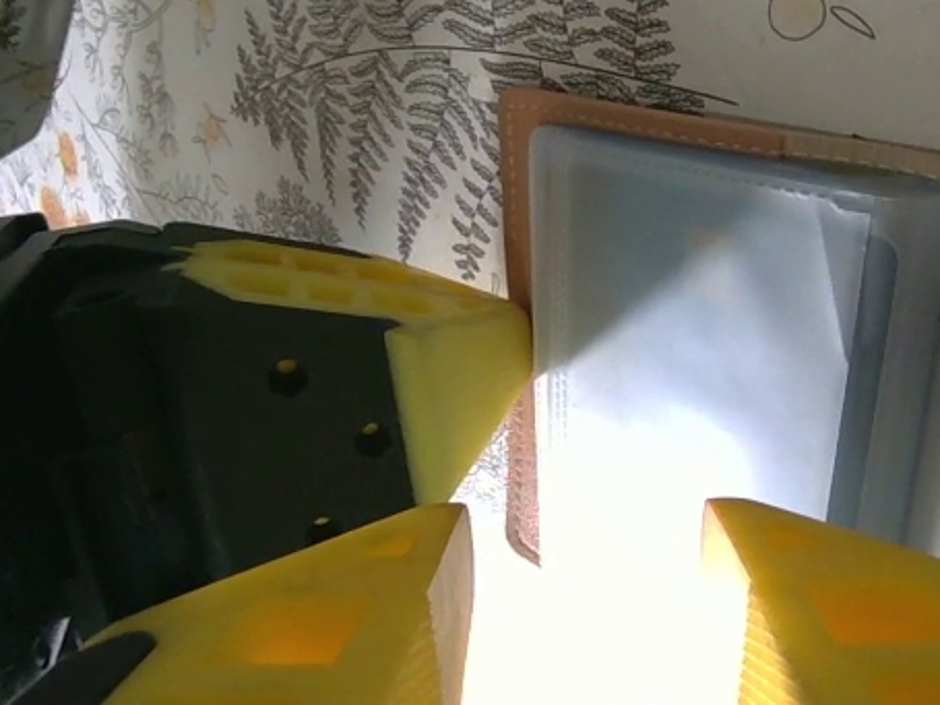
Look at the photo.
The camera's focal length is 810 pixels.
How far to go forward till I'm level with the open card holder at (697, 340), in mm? approx. 37 millimetres
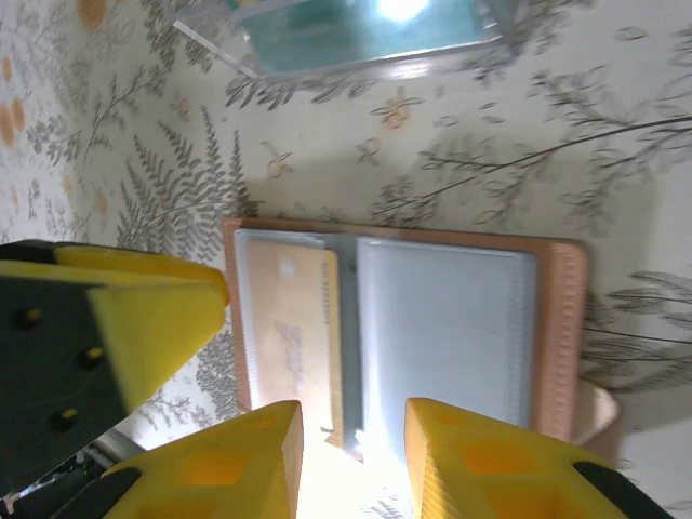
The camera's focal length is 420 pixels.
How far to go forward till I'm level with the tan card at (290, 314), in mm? approx. 84 millimetres
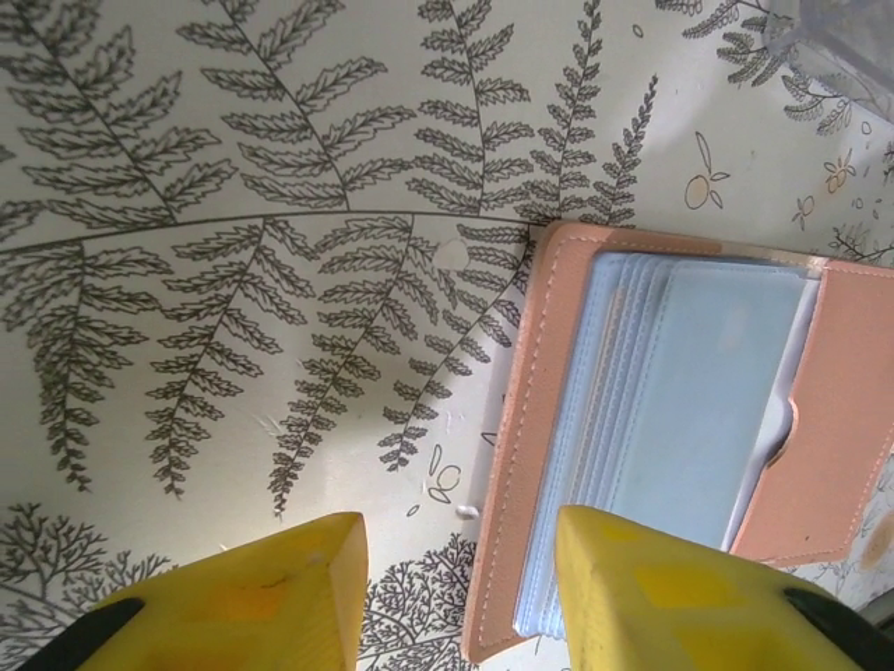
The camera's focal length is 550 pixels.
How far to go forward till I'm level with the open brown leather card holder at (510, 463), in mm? approx. 24 millimetres
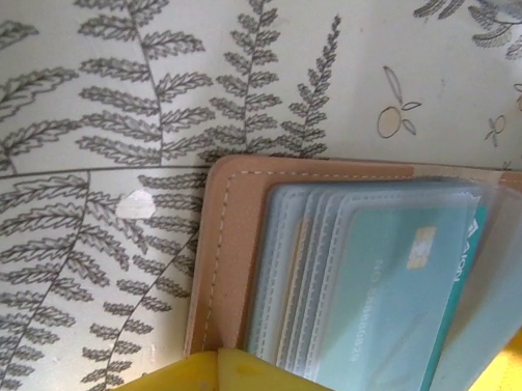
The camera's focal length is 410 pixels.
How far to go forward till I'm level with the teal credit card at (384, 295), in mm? approx. 12 millimetres
